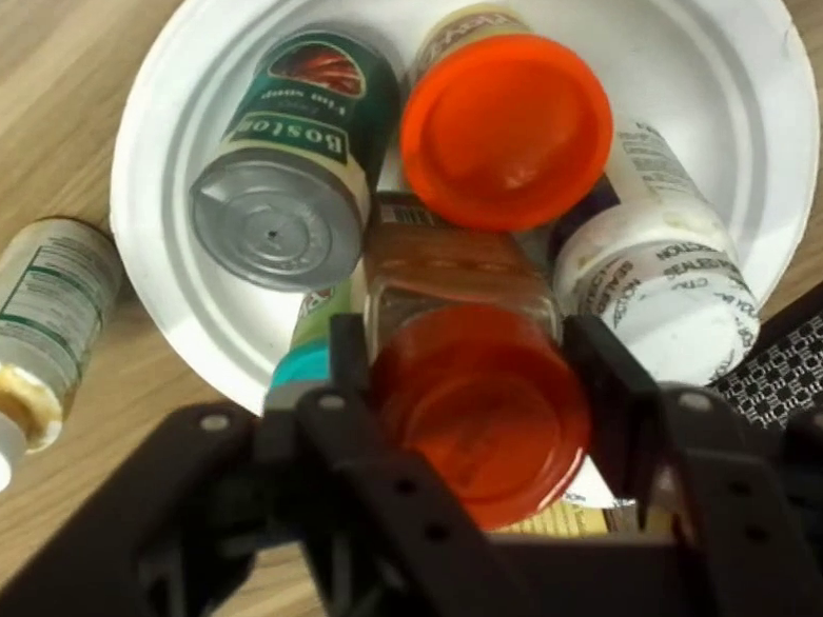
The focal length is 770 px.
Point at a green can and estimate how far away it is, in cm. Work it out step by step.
Position in the image: (313, 127)
Opposite edges: (221, 140), (377, 181)
Span in the image = sqrt((377 - 221)**2 + (181 - 140)**2) = 161 px
Actual span ~ 4.0 cm
Distance = focal length * actual span / span in the image = 770 * 4.0 / 161 = 19.1 cm
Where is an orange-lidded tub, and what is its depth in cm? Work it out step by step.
Position in the image: (508, 132)
Opposite edges: (400, 132), (613, 132)
Span in the image = 613 - 400 = 213 px
Actual span ~ 5.0 cm
Distance = focal length * actual span / span in the image = 770 * 5.0 / 213 = 18.1 cm
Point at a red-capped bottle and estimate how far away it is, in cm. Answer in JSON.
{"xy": [450, 267], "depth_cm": 17.7}
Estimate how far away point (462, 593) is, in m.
0.076
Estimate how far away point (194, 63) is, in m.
0.217
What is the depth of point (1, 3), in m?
0.232
